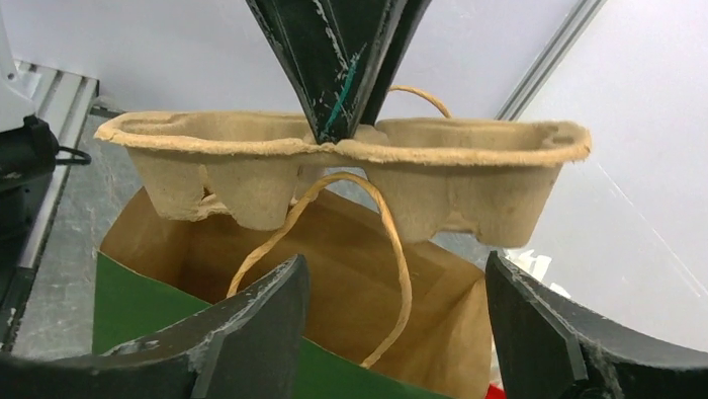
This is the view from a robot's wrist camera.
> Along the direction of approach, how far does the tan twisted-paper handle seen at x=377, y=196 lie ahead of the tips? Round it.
~0.04 metres
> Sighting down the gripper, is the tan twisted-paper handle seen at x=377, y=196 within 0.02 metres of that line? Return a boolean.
true
